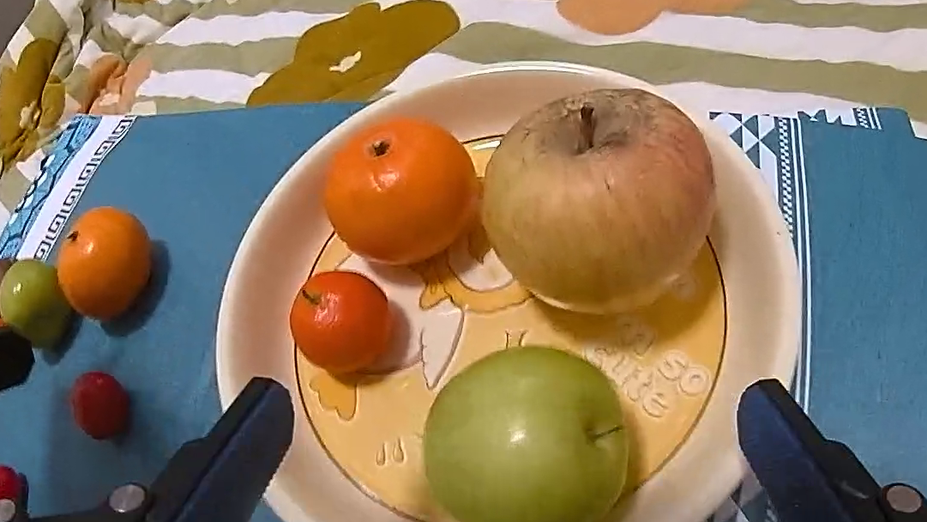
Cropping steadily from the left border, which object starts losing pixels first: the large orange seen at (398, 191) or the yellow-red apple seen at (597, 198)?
the large orange
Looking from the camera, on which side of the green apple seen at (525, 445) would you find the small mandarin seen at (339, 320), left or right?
left
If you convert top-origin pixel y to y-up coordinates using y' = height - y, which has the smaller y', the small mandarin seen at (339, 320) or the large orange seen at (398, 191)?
the small mandarin
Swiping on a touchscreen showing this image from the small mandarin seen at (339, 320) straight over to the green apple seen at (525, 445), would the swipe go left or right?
right
